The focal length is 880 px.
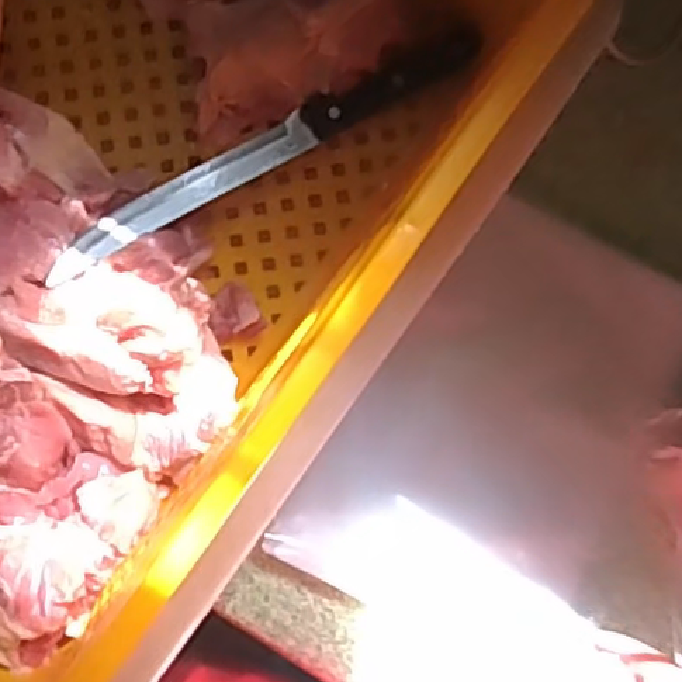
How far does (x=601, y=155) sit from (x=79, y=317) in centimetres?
36.7

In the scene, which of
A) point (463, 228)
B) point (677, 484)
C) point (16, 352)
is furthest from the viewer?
point (677, 484)

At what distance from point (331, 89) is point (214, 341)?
16.4 centimetres

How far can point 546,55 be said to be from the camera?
16.52 inches

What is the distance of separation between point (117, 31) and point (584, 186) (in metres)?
0.321

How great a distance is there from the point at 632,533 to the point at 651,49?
0.324 meters

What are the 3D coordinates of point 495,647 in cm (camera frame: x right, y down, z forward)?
(10.1, 20.2, 58.6)

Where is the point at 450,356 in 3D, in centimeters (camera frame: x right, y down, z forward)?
(7.6, 1.1, 63.2)

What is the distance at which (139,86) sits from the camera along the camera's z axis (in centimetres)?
54.1

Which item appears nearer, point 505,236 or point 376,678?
point 376,678

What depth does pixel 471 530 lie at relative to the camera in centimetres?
62.6

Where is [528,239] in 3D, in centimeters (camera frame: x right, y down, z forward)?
(12.5, -6.8, 61.6)

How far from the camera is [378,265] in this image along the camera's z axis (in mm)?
402

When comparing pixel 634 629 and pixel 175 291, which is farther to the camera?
pixel 634 629

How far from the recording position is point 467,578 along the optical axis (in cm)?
58.8

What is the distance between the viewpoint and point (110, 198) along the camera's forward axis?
19.83 inches

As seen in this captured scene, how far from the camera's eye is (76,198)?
49.2 cm

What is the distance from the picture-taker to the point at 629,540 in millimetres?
601

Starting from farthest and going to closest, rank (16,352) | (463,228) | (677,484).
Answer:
(677,484)
(463,228)
(16,352)

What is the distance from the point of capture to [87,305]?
0.479 meters

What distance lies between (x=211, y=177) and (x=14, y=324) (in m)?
0.143

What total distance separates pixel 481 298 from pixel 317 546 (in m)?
0.207

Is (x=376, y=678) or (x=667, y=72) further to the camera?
(x=667, y=72)
